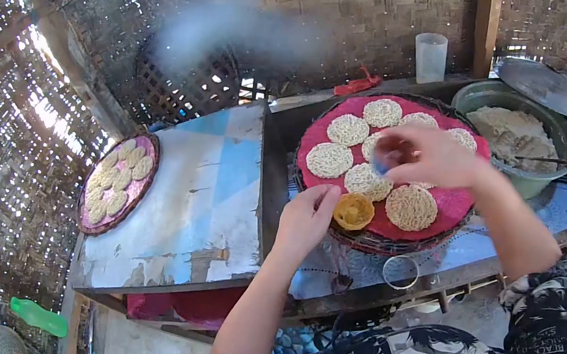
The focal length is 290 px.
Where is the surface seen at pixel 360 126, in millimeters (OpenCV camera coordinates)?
(151, -101, 550)

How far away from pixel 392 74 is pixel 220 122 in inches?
24.40

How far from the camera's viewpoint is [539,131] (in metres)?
0.617

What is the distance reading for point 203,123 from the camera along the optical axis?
2.716 feet

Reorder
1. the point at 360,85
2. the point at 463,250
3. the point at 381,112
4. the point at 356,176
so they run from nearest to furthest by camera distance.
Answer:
the point at 356,176 → the point at 381,112 → the point at 463,250 → the point at 360,85

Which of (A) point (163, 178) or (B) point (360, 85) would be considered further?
(B) point (360, 85)

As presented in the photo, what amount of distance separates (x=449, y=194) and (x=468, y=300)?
1.051 meters

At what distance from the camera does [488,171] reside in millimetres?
255

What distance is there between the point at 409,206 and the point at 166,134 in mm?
735

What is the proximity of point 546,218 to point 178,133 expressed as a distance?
3.651ft

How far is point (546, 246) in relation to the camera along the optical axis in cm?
22.6

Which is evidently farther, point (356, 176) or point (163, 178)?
point (163, 178)

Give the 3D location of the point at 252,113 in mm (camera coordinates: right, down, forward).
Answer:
(-88, -175, 782)

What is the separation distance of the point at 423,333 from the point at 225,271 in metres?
0.356

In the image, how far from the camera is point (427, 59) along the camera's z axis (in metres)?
0.813

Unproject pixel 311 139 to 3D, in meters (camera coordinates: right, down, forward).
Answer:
(0.054, -0.072, 0.555)

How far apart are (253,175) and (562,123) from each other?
2.954ft

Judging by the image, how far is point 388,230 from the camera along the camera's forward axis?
1.333ft

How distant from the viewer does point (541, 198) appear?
59.3 centimetres

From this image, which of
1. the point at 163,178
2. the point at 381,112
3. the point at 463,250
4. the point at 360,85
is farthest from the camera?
the point at 360,85

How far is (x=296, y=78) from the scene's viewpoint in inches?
38.28

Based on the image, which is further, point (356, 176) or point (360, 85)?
point (360, 85)

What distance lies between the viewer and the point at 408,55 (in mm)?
886
